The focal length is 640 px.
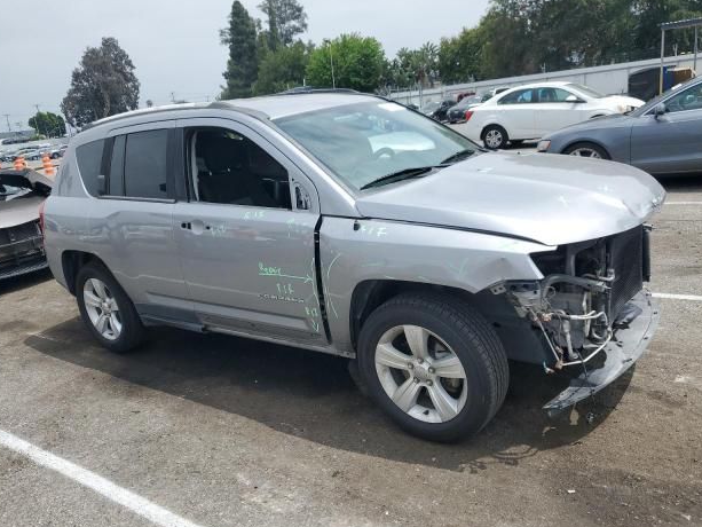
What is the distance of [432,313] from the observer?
324 cm

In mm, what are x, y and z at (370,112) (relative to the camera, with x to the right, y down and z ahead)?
(137, -1056, 4510)

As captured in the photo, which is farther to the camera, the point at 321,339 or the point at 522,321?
the point at 321,339

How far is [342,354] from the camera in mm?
3825

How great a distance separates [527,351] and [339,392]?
137 cm

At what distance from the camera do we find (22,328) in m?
6.33

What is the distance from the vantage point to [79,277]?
211 inches

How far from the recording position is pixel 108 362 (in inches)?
205

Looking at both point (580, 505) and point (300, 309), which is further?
point (300, 309)

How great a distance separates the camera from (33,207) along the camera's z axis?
26.2ft

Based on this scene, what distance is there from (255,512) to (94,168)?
3.25m

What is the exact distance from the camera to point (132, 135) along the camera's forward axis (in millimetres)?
4806

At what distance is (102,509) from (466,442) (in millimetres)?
1907

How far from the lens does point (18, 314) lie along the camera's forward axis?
6.80 m

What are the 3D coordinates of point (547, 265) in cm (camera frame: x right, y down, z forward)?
(101, 1, 330)

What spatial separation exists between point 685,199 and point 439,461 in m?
6.63

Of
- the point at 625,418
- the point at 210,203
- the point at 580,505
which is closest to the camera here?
the point at 580,505

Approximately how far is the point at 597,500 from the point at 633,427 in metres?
0.68

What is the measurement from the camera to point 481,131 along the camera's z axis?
15.4 m

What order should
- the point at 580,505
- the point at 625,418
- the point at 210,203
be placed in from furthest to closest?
the point at 210,203 → the point at 625,418 → the point at 580,505

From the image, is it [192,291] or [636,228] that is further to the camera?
[192,291]

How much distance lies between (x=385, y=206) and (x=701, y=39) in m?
64.5

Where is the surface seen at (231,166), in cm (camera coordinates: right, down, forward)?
(-80, -65, 431)
